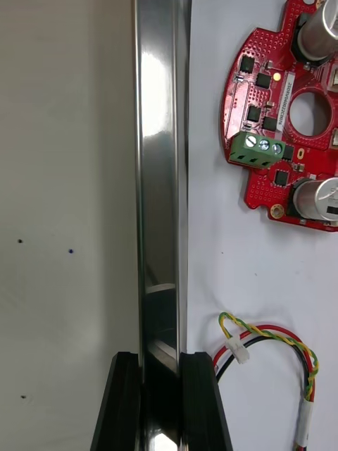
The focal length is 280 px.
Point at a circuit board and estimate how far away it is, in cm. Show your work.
Position in the image: (246, 99)
Endpoints: (279, 31), (279, 220)
Size in the image = 220 − 31 = 189 px
True size ≈ 8.1 cm
Distance = focal length × true size / size in the image = 280 × 8.1 / 189 = 12.0 cm
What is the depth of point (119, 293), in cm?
12.0
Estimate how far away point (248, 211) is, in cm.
12.7
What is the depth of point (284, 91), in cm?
11.8
